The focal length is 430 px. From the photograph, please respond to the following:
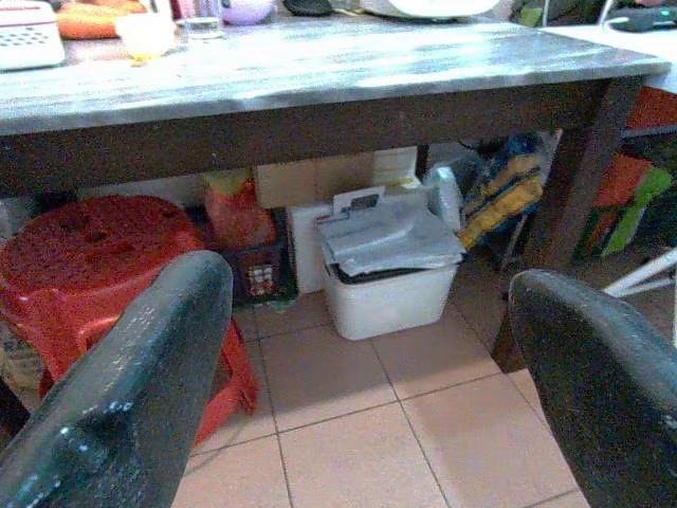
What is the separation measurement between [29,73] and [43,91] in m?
0.10

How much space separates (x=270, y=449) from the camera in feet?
2.93

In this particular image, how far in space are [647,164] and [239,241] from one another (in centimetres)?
112.0

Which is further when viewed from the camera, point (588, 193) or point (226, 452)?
point (226, 452)

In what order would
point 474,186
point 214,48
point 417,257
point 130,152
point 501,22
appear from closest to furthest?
point 130,152
point 214,48
point 501,22
point 417,257
point 474,186

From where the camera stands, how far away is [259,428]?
0.93 meters

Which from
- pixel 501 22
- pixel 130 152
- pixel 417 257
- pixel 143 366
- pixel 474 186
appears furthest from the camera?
pixel 474 186

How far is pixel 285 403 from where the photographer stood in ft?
3.19

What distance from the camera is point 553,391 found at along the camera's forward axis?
3.31 inches

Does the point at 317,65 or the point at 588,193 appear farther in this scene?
the point at 588,193

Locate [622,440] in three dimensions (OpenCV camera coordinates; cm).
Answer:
(4.2, 2.8, 6.5)

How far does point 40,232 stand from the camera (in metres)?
0.70

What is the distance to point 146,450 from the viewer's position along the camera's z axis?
62 millimetres

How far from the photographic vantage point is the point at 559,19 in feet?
3.37

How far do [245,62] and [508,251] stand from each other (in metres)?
0.95

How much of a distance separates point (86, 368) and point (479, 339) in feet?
3.74

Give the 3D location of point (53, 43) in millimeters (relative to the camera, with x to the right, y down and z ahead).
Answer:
(-370, -268, 540)

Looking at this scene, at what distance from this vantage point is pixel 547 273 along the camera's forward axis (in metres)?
0.10

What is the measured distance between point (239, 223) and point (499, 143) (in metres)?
0.74

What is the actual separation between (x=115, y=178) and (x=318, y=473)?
0.67m

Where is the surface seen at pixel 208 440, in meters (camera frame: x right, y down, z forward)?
(-0.288, 0.393, 0.908)

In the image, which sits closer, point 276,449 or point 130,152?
point 130,152

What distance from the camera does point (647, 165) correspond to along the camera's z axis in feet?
3.84
